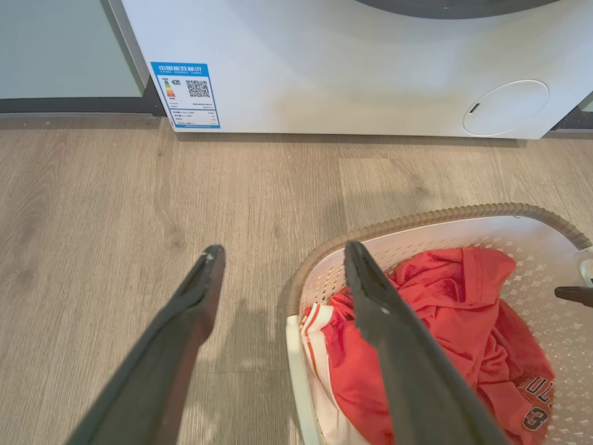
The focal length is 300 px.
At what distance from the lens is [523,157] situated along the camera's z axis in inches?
20.13

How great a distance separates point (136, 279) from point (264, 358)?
0.190 m

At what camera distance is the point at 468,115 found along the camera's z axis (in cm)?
43.3

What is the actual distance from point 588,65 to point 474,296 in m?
0.333

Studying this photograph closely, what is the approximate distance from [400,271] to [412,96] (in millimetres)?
232

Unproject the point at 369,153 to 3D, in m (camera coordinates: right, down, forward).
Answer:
(0.119, -0.112, 0.490)

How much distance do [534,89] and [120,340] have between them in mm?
613

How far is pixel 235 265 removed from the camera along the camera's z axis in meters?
0.399

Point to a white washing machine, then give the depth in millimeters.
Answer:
[362,68], 352 millimeters

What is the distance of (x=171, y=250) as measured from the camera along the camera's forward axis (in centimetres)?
40.3

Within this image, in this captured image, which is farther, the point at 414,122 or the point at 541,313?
the point at 414,122

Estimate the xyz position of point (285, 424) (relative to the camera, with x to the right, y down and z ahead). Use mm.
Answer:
(-12, 218, 328)

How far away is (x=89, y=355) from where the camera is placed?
343mm

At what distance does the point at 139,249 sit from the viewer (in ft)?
1.315

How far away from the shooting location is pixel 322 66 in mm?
347

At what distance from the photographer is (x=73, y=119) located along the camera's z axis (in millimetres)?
488

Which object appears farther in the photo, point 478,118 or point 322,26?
point 478,118

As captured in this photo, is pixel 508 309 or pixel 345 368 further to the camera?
pixel 508 309
